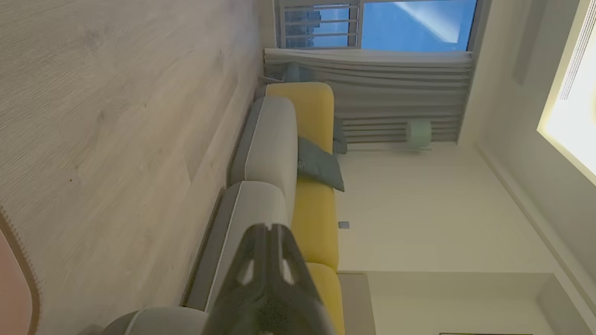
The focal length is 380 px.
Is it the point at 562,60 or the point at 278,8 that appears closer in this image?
the point at 562,60

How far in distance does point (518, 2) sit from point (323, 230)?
9.437ft

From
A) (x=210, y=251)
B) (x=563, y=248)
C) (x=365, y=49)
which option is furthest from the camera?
(x=365, y=49)

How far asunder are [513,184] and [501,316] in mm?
1389

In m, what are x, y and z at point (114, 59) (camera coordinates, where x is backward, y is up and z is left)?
(-0.964, 0.279, 0.478)

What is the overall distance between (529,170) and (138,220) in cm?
363.9

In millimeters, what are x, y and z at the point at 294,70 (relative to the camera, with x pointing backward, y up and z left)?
(-3842, 964, 50)

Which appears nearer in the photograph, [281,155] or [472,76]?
[281,155]

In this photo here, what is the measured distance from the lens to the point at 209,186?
1817mm

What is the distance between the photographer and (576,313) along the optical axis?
2.594 metres

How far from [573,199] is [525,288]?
32.75 inches

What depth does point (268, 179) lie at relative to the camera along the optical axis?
84.44 inches

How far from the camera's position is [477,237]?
3.140 meters

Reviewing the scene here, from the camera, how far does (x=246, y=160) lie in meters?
2.231

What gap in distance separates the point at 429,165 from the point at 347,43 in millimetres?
1614

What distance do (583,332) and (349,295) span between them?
158.8 centimetres

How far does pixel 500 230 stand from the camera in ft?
10.530

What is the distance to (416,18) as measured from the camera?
4255 mm

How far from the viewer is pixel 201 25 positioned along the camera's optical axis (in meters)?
1.767

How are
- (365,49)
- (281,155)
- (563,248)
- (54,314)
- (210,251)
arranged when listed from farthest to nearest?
(365,49) > (563,248) > (281,155) > (210,251) > (54,314)

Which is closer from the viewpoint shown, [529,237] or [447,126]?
[529,237]

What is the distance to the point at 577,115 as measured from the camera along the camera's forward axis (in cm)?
344.4

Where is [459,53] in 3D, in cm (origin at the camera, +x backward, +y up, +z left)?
(-409.6, 118.7, -167.5)
